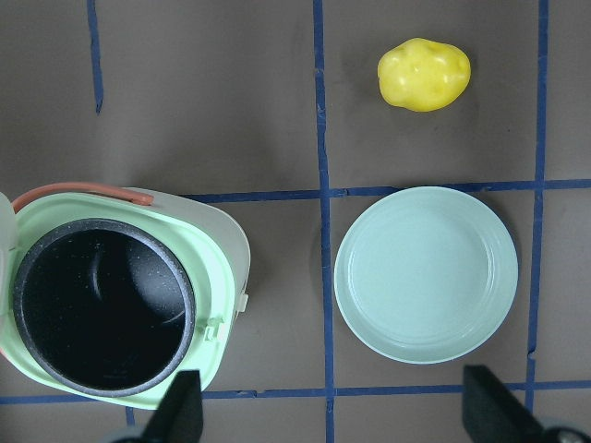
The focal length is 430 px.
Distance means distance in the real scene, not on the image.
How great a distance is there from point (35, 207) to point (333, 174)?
0.951 feet

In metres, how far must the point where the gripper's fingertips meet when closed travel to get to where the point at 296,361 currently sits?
0.37

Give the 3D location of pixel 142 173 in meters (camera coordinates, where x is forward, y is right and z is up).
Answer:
(0.485, -0.180, 0.052)

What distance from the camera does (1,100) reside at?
47.6 cm

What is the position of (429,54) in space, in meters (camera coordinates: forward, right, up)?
(0.416, 0.126, 0.160)

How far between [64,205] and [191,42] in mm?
242

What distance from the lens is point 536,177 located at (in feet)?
1.56

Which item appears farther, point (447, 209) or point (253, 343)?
point (253, 343)

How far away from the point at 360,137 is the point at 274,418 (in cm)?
35.4

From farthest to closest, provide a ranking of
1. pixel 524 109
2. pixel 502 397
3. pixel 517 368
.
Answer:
1. pixel 517 368
2. pixel 524 109
3. pixel 502 397

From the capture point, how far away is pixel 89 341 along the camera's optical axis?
1.235ft

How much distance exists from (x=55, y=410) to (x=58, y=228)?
0.34 m

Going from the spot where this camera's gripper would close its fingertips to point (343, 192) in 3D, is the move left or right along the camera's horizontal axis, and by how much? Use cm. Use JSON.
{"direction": "right", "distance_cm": 3.8}

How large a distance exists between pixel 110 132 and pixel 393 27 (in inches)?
13.11

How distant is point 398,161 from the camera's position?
47.8 centimetres

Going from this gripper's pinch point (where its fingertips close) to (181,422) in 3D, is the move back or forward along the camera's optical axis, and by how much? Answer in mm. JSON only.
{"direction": "back", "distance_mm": 37}

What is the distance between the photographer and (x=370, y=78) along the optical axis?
0.47 metres

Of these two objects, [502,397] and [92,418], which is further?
[92,418]

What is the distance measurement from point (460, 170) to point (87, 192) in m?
0.38

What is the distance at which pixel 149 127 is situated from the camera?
0.48 meters

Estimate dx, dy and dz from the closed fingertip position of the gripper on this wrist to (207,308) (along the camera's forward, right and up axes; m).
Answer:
(0.161, -0.081, -0.008)

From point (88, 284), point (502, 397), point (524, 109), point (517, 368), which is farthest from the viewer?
point (517, 368)

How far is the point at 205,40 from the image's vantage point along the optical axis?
46.5 cm

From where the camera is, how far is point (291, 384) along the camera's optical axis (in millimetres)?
516

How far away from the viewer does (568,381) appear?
1.669ft

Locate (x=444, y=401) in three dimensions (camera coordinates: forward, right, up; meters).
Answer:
(0.515, 0.174, -0.221)

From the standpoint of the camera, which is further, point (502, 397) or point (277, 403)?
point (277, 403)
